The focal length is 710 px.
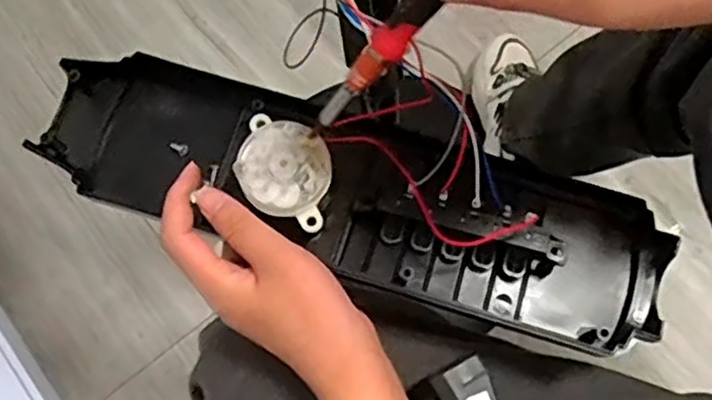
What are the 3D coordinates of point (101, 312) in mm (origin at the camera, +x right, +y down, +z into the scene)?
(-351, 155, 974)

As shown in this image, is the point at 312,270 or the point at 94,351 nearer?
the point at 312,270

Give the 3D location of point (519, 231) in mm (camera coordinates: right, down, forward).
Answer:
(88, 17, 380)

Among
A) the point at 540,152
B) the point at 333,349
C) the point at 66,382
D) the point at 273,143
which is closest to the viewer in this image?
the point at 333,349

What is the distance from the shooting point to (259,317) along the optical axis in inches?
14.16

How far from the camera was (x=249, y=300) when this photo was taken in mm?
361

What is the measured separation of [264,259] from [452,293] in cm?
11.3

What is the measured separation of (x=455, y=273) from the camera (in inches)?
15.96

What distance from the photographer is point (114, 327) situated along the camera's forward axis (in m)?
0.967

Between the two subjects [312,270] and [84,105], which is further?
[84,105]

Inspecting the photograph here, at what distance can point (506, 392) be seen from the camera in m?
0.406

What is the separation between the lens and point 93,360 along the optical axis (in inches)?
37.73

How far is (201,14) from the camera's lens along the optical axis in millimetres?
1123

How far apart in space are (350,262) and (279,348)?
86 millimetres

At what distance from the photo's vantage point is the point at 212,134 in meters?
0.416

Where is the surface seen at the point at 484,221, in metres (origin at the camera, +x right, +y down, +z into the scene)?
(0.069, 0.011, 0.382)

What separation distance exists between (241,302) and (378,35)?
0.157 meters

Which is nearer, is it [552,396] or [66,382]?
[552,396]

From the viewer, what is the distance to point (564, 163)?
2.746 ft

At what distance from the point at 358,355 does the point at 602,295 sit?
5.85 inches

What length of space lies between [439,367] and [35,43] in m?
0.989

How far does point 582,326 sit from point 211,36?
86.5cm

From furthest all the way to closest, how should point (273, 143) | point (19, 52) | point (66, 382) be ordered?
point (19, 52) → point (66, 382) → point (273, 143)
